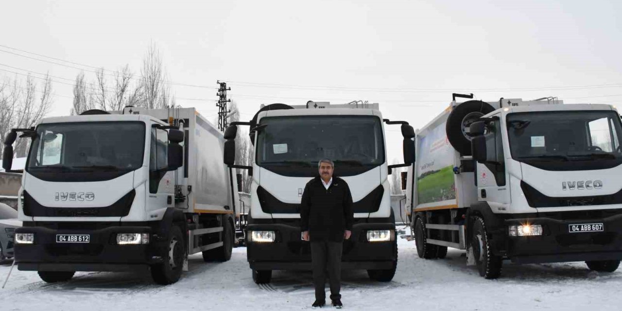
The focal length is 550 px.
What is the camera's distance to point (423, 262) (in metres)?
12.5

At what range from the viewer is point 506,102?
416 inches

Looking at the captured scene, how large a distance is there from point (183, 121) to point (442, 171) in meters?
5.35

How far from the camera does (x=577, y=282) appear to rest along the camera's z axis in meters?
8.23

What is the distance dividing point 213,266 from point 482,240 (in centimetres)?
618

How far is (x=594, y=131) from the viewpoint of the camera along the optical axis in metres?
8.57

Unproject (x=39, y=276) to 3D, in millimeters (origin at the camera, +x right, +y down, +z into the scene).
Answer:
(-4810, 2140, 9695)

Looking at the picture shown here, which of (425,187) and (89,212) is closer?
(89,212)

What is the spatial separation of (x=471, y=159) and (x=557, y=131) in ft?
6.58

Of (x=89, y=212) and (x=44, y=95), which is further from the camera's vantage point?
(x=44, y=95)

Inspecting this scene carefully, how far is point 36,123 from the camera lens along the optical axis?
883 centimetres

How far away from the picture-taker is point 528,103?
10656 millimetres

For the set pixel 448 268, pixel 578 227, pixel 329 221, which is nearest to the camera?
pixel 329 221

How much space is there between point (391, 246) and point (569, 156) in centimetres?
304

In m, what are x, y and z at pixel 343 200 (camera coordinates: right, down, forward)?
(0.41, 0.57, 6.91)

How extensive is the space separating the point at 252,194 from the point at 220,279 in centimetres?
236

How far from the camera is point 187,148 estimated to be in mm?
10523

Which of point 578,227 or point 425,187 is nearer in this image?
point 578,227

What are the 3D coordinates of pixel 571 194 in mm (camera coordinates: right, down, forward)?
(3872, 581, 8125)

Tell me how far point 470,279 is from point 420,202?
14.7 feet

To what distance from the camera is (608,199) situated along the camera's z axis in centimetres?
816

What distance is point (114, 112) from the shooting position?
9.98 metres

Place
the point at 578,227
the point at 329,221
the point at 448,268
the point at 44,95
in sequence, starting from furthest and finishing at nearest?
the point at 44,95 > the point at 448,268 > the point at 578,227 > the point at 329,221
